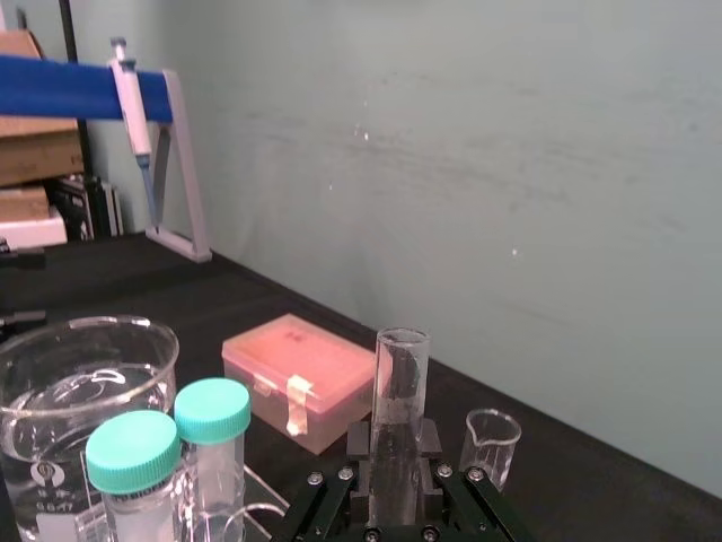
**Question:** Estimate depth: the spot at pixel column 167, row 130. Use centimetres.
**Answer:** 67.0 centimeters.

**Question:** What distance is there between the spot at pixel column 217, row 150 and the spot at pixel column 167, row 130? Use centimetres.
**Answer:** 51.0 centimeters.

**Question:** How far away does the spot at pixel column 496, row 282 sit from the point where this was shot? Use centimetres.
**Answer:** 73.1 centimeters.

